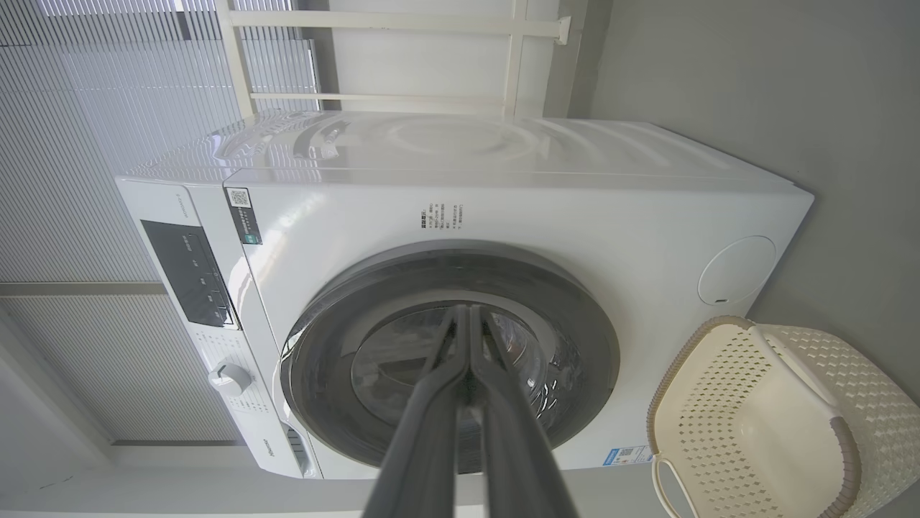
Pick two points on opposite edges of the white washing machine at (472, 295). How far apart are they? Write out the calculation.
True span ~ 78.8 cm
Edge pixels: (170, 295), (756, 295)
Span in the image = 756 - 170 = 586 px
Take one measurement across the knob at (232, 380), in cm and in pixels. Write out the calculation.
True span ~ 5.3 cm
Edge pixels: (215, 367), (244, 390)
Span in the image = sqrt((244 - 215)**2 + (390 - 367)**2) = 37 px
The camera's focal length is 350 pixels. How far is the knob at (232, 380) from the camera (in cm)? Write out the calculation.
Distance from the camera = focal length * true span / span in the image = 350 * 5.3 / 37 = 50.1 cm
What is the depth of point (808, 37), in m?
0.43
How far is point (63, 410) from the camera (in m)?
1.60
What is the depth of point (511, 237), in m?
0.42
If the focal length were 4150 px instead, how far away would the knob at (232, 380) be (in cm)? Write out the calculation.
Distance from the camera = focal length * true span / span in the image = 4150 * 5.3 / 37 = 594.5 cm
